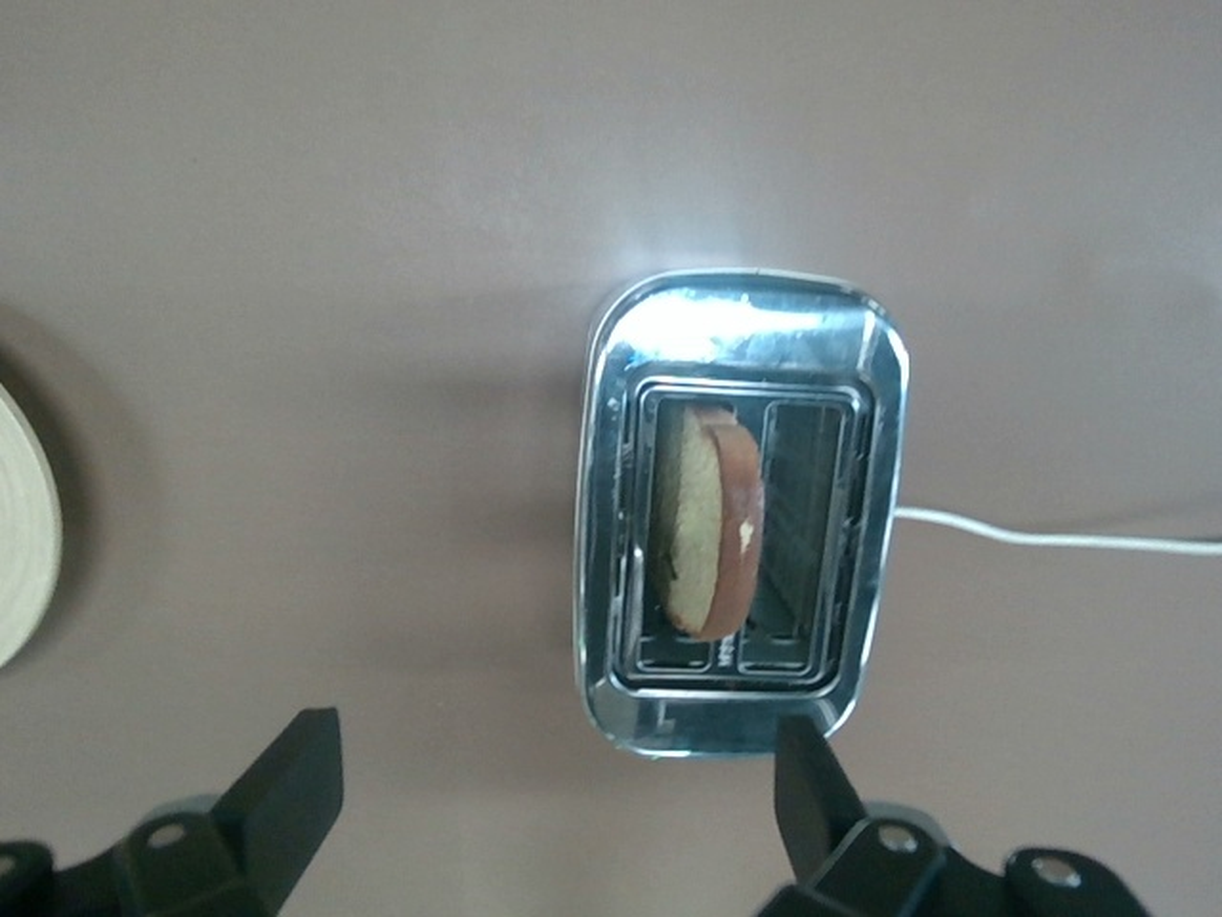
- Please check if the toaster located at <623, 384>'s width goes beyond 30 cm. Return a boolean.
- false
- In the real world, how long is the toaster located at <623, 384>?
- 24.7 cm
- need distance the bread located at <705, 520> to the toaster located at <623, 384>
- 7.3 cm
